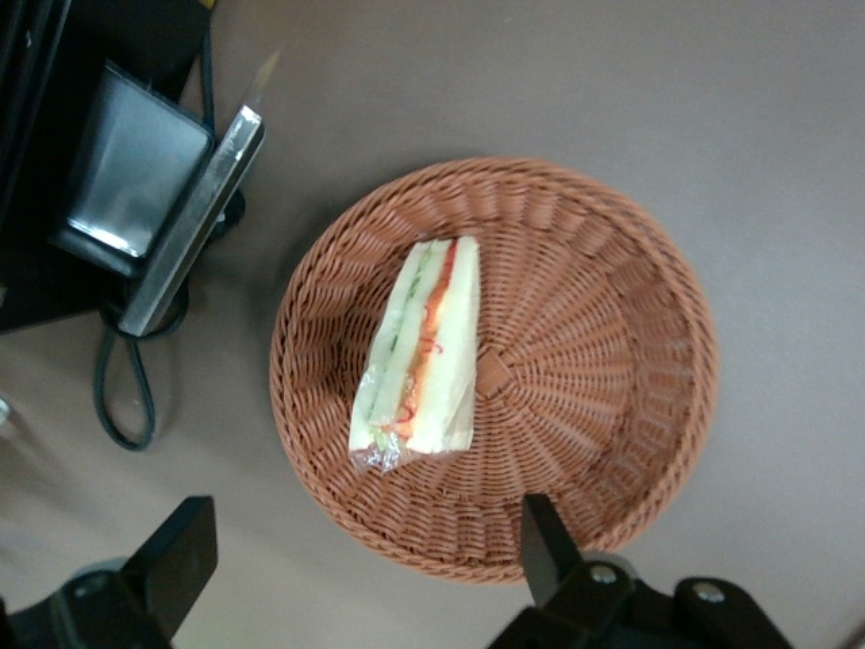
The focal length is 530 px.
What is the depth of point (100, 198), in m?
0.323
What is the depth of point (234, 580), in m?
0.454
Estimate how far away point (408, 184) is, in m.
0.321
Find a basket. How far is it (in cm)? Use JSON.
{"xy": [599, 357], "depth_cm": 37.4}
